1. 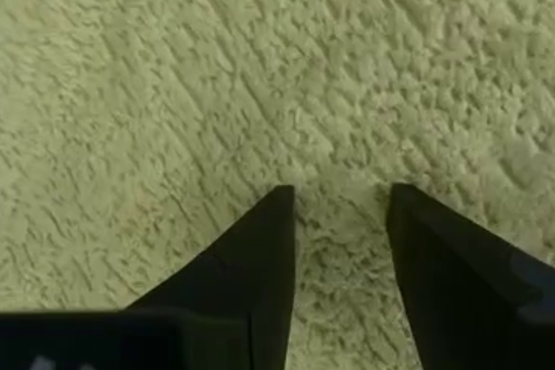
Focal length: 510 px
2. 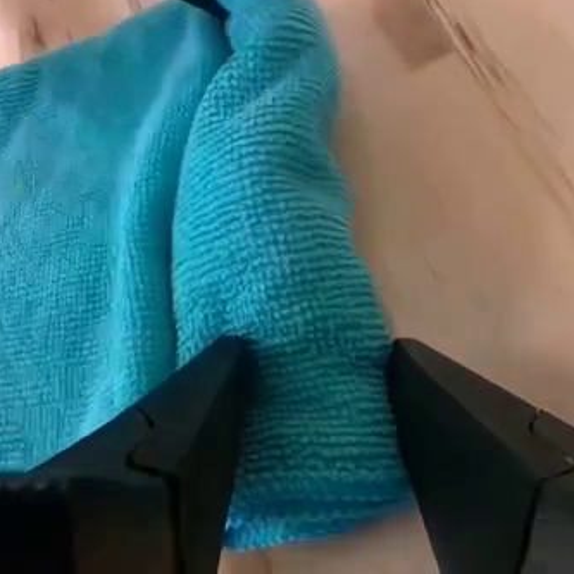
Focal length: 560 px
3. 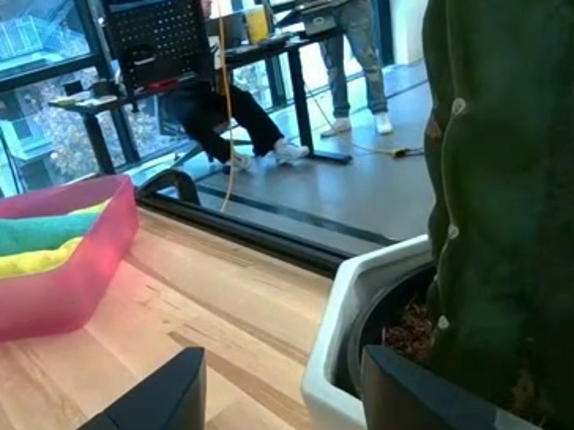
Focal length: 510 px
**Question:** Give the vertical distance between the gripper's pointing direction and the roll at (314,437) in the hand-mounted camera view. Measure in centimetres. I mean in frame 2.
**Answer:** 0.7 centimetres down

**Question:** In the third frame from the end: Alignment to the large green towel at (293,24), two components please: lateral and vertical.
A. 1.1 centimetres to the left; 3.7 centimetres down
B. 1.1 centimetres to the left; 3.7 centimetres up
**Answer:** B

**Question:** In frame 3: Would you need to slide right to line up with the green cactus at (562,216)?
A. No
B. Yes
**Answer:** B

